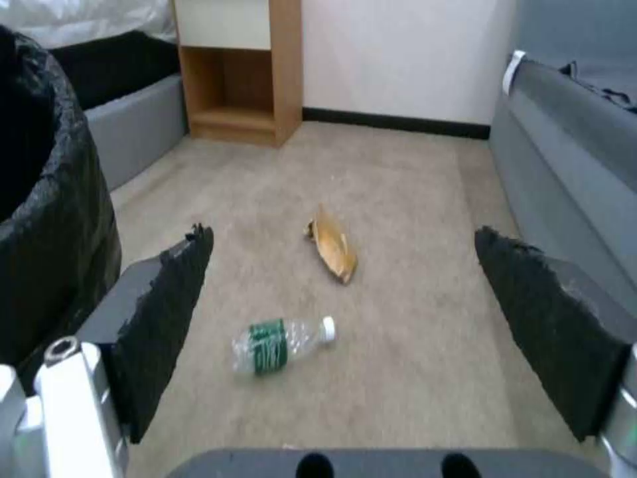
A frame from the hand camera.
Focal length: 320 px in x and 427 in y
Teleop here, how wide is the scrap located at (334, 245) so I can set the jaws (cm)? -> 7.2 cm
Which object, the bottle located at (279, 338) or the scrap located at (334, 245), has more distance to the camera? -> The scrap
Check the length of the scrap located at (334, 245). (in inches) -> 6.3 in
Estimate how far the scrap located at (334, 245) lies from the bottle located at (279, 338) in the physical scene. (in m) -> 0.263 m
